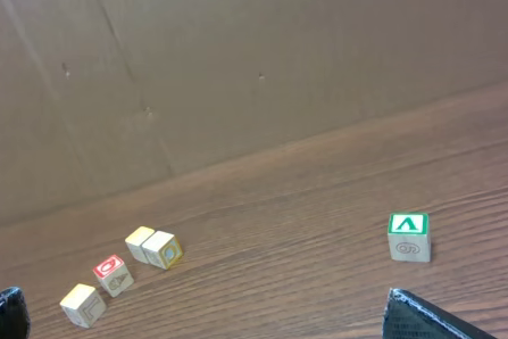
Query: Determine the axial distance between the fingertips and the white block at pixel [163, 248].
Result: Roughly 0.276 m
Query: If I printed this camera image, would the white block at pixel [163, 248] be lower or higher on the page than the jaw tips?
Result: Higher
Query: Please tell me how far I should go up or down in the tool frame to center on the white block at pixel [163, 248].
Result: 0.182 m down
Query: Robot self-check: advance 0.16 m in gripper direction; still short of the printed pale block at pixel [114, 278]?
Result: Yes
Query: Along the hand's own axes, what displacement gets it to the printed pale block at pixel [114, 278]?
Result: 0.102 m to the left, then 0.206 m down, then 0.254 m forward
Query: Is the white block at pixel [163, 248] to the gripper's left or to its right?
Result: Left
